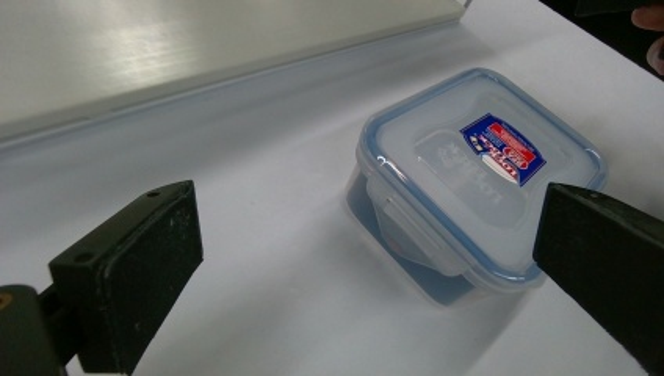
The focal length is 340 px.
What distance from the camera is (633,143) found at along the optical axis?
29.7cm

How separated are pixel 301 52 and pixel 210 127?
8.9 centimetres

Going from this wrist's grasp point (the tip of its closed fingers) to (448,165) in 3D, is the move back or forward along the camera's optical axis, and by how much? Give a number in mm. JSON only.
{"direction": "forward", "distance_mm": 33}

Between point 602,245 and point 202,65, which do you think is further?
point 202,65

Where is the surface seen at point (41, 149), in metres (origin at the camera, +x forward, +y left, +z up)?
(0.154, 0.133, 0.018)

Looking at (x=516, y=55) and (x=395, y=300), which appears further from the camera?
(x=516, y=55)

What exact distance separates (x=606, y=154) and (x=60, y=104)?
372 mm

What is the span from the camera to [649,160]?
0.286 metres

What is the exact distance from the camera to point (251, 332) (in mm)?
138

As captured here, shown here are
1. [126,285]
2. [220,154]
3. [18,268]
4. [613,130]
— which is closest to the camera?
[126,285]

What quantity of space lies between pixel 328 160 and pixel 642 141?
299 mm

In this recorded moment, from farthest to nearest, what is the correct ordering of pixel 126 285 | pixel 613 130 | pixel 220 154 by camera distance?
pixel 613 130 > pixel 220 154 > pixel 126 285

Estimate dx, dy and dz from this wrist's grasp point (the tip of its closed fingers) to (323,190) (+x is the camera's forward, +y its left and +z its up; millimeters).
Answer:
(76, 15, 1)

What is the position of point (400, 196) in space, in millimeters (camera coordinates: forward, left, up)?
(134, -27, -3)

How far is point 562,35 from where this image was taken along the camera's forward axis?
1.299 ft

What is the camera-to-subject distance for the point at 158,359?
0.125 meters

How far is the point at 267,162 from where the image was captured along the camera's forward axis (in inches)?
7.39

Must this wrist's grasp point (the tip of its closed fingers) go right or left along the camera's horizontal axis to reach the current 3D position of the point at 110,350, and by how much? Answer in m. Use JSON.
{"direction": "left", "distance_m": 0.048}

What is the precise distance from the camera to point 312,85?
23.4 cm

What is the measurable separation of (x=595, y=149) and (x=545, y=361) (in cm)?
11.4

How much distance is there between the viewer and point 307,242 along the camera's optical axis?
0.550ft

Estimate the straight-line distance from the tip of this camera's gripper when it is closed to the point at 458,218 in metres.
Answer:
0.044

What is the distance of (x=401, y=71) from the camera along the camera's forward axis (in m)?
0.272

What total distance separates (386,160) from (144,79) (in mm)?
136

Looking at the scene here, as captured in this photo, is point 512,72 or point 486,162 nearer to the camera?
point 486,162

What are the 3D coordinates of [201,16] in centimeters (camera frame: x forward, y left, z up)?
(22.4, 8.7, 11.4)

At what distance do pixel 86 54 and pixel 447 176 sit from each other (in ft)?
0.633
